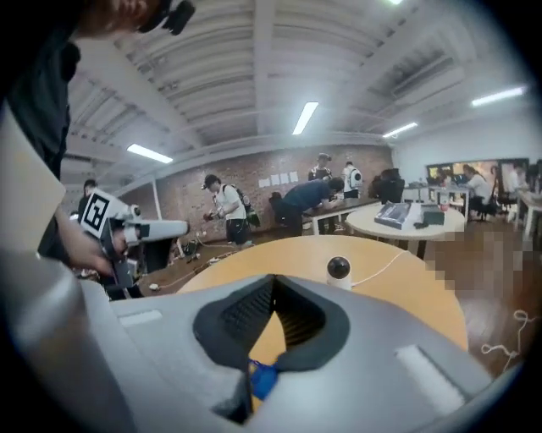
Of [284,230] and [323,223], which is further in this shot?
[284,230]

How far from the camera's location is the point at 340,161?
3.476 metres

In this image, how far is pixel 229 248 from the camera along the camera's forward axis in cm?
288.9

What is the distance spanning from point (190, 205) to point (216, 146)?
1.824 metres

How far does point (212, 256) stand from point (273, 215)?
1.863 metres

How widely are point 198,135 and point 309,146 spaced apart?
297.5 centimetres

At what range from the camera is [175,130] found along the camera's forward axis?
68.16 inches

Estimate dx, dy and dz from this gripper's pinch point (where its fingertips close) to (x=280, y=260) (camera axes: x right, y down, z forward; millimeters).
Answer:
(36, 175, 484)

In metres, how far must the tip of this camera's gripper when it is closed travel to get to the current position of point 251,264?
0.546

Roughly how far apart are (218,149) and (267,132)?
53.67 inches

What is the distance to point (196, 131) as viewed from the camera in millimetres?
2392

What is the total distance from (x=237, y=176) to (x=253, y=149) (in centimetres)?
86.3

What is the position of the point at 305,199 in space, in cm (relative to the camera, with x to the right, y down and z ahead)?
(36.4, -17.3, 148.2)

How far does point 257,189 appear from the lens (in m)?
3.389

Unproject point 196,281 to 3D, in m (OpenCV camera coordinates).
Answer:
(-0.359, 0.312, 0.494)

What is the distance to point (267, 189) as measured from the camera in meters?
3.406

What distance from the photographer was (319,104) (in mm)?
2173

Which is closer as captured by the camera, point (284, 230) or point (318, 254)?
point (318, 254)

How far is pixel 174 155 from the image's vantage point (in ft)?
10.028

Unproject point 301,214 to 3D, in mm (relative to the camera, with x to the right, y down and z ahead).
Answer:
(323, 8, 1537)

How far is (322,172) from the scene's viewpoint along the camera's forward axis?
6.911 feet

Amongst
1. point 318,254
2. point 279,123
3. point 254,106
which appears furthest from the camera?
point 279,123

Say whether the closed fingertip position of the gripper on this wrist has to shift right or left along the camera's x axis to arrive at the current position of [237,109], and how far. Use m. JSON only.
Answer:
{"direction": "left", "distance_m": 0.739}

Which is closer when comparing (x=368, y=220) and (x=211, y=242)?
(x=368, y=220)

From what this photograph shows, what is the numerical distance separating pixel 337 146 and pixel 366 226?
144.06 inches

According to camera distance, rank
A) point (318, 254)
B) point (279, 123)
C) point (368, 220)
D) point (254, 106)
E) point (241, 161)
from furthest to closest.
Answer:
point (241, 161), point (279, 123), point (254, 106), point (368, 220), point (318, 254)

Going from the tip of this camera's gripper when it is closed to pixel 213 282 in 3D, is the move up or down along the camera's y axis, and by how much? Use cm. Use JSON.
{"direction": "down", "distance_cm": 24.5}
